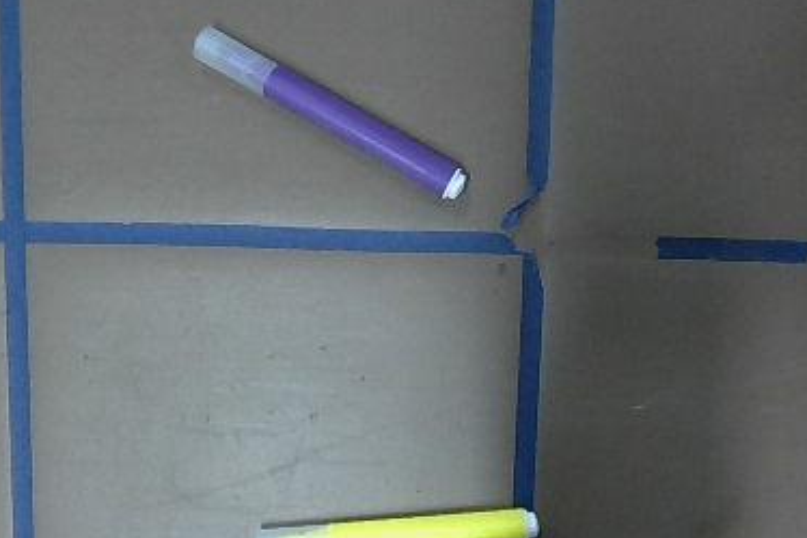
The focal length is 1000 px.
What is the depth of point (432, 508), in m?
0.475
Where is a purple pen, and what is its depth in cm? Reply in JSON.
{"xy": [219, 50], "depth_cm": 44.4}
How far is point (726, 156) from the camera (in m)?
0.451
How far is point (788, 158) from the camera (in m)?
0.450
